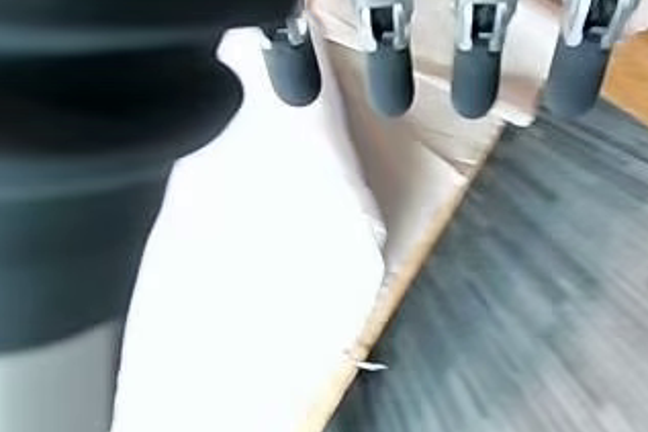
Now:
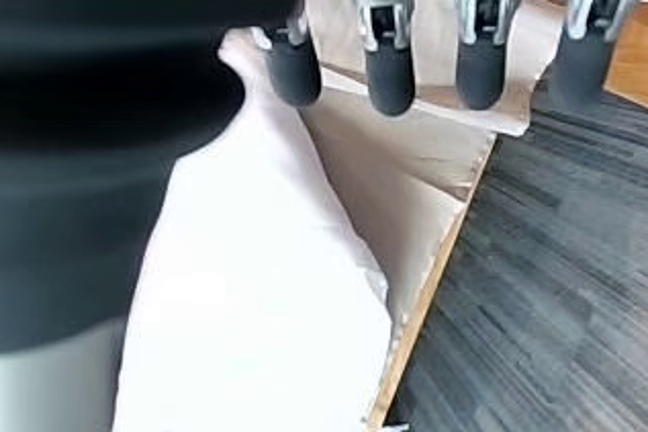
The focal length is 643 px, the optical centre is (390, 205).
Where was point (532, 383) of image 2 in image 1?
[501, 355]
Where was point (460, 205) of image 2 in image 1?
[462, 179]
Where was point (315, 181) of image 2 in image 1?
[337, 140]
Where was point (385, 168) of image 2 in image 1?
[398, 134]
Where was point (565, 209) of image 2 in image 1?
[559, 205]
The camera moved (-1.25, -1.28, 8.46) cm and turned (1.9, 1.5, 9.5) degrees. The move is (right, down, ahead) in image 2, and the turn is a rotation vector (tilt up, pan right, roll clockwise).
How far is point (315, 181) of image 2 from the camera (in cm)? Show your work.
Match in image 1: (337, 140)
Lens distortion: small
With the camera's turn undone = (337, 140) rotated by (-1.9, -1.5, -9.5) degrees = (312, 172)
Shift in y = 172 − 181 = -9 px, too small to triangulate
Depth ≈ 58.7 cm
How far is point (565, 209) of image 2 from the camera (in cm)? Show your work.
Match in image 1: (559, 205)
Lens distortion: small
With the camera's turn undone = (559, 205) rotated by (-1.9, -1.5, -9.5) degrees = (541, 200)
Shift in x = 541 − 565 = -24 px
Pixels from centre = 541 − 390 = 151 px
Depth = (focal length × move right − pixels from centre × move ahead) ÷ shift = (643 × (-1.25) − 151 × 8.46) ÷ (-24) = (-803.75 − 1277.46) ÷ (-24) = -2081.21 ÷ (-24) = 86.7 cm
